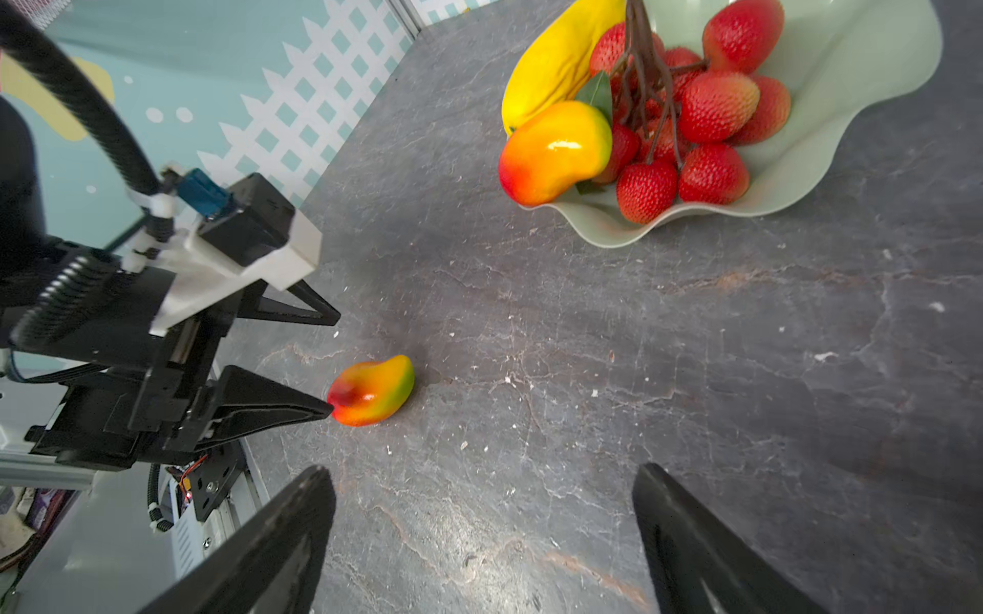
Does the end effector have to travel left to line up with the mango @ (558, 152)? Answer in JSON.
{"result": false}
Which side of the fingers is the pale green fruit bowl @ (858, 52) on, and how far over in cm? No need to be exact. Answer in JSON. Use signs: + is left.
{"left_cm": -20}
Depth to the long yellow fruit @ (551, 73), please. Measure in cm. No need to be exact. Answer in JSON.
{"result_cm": 25}
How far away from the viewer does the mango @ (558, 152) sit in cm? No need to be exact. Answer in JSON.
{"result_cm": 20}
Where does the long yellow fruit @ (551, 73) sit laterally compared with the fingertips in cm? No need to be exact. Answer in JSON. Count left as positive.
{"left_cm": -5}
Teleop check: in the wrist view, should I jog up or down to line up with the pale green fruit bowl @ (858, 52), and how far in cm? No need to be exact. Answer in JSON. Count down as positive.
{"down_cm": -12}
